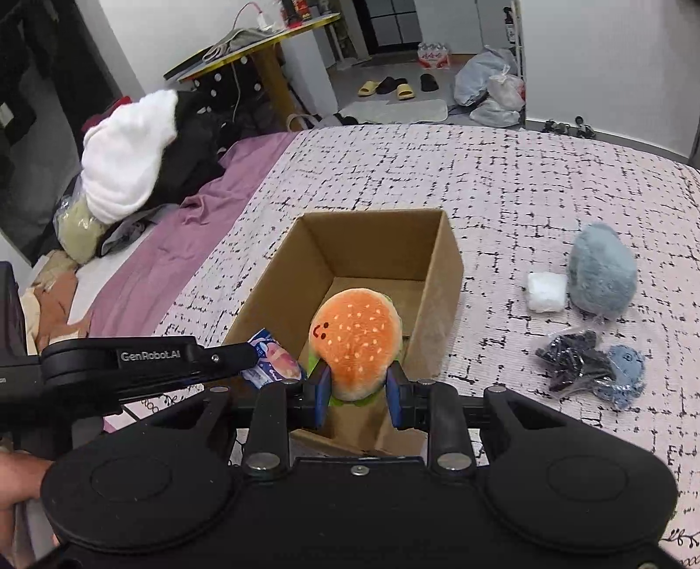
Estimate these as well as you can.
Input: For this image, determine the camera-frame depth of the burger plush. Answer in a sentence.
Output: From the lens, the burger plush is about 12.7 centimeters away.
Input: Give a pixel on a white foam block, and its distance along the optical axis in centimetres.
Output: (544, 291), 27.2 centimeters
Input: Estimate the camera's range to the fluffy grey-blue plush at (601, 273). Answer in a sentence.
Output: The fluffy grey-blue plush at (601, 273) is at a depth of 23.1 centimeters.
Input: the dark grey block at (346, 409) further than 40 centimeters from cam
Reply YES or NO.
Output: I'd need a view that shows the dark grey block, and this one doesn't.
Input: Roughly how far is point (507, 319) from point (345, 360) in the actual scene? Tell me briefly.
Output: Point (507, 319) and point (345, 360) sit about 22.6 centimeters from each other.
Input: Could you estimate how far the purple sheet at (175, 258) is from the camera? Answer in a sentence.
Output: The picture puts the purple sheet at (175, 258) at a depth of 53.0 centimeters.
